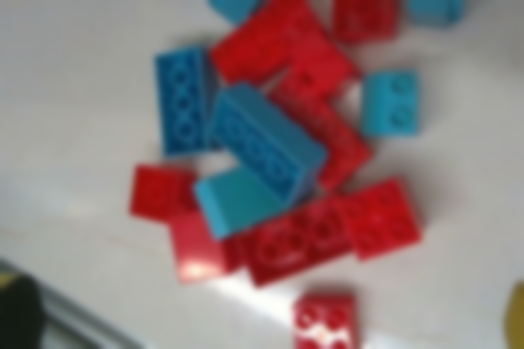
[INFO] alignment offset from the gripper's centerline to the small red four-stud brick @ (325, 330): right 3 centimetres, down 14 centimetres
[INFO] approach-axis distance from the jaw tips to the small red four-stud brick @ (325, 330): 11 centimetres
